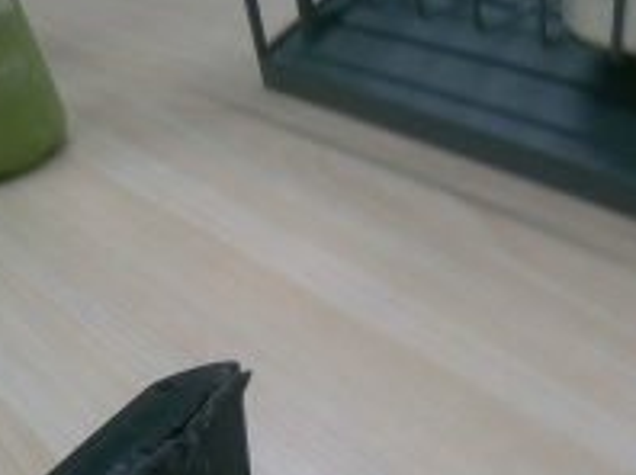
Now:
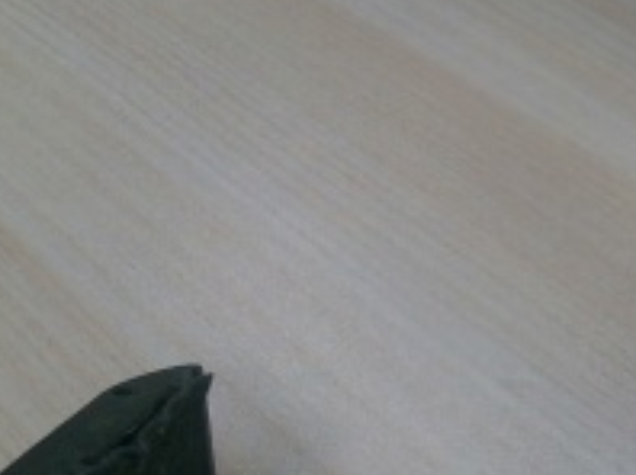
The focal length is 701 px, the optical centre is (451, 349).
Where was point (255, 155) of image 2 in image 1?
[312, 454]
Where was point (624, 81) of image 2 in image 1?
[610, 383]
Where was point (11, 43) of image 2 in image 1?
[124, 366]
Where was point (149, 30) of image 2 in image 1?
[231, 352]
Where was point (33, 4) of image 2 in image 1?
[143, 335]
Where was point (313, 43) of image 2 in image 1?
[359, 359]
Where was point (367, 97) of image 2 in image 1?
[402, 403]
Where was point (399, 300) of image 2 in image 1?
out of view
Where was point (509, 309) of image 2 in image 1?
out of view
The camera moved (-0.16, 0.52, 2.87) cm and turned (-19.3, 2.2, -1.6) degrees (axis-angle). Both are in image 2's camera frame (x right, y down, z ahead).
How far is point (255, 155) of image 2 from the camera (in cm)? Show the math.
Match in image 1: (312, 454)
Lens distortion: small
With the camera's turn undone = (312, 454) rotated by (19.3, -2.2, 1.6) degrees = (283, 211)
Disparity in y = 211 - 155 = 56 px
Pixels from centre = 211 - 349 = -138 px
Depth = (focal length * move down - pixels from centre * move ahead) / disparity = (701 * 0.52 - (-138) * 2.87) / 56 = (364.52 - (-396.06)) / 56 = 760.58 / 56 = 13.6 cm
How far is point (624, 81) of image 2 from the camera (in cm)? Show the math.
Match in image 1: (610, 383)
Lens distortion: small
With the camera's turn undone = (610, 383) rotated by (19.3, -2.2, 1.6) degrees = (590, 146)
Disparity in y = 146 - 81 = 65 px
Pixels from centre = 146 - 349 = -203 px
Depth = (focal length * move down - pixels from centre * move ahead) / disparity = (701 * 0.52 - (-203) * 2.87) / 65 = (364.52 - (-582.61)) / 65 = 947.13 / 65 = 14.6 cm
